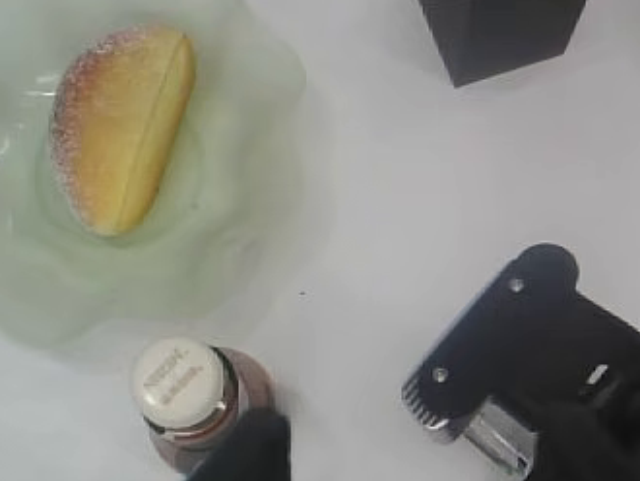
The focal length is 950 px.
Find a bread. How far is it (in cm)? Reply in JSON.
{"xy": [123, 99], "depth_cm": 48.6}
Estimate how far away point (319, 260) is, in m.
0.53
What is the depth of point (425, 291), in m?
0.52
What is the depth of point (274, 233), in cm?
53.0
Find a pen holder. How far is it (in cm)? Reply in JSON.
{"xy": [493, 28], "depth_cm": 50.4}
